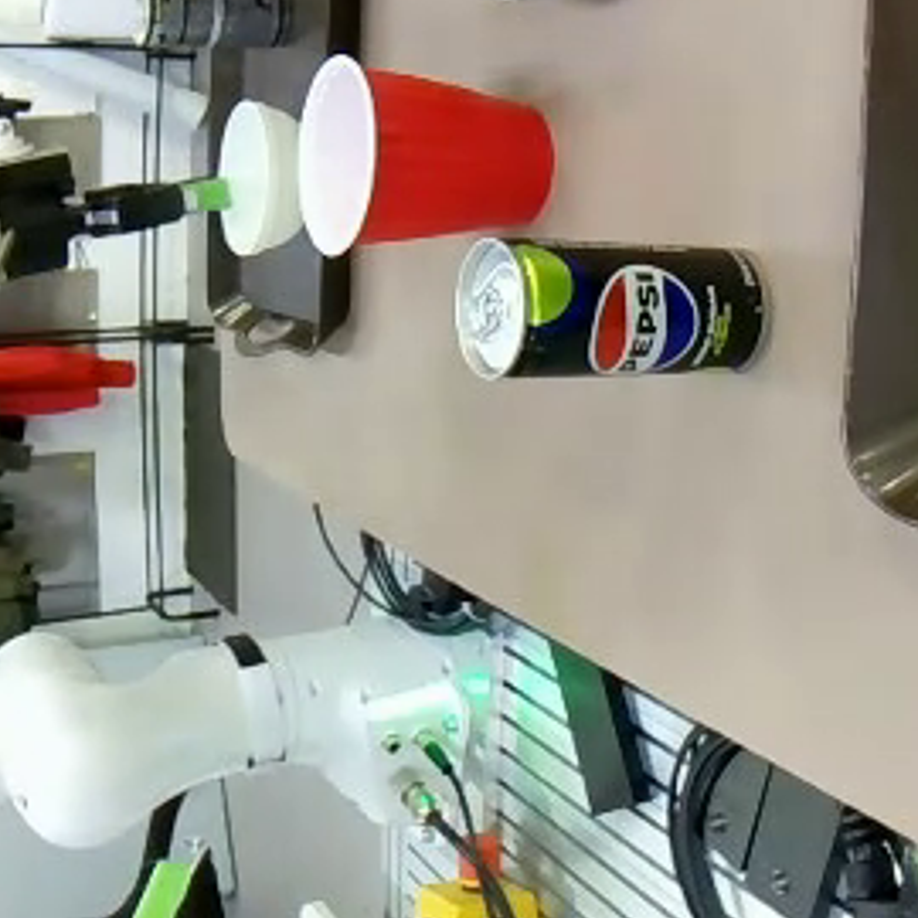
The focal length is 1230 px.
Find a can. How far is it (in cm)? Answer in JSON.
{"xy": [542, 307], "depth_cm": 42.3}
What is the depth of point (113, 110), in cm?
437.0
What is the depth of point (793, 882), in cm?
69.9
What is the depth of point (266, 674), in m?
0.997
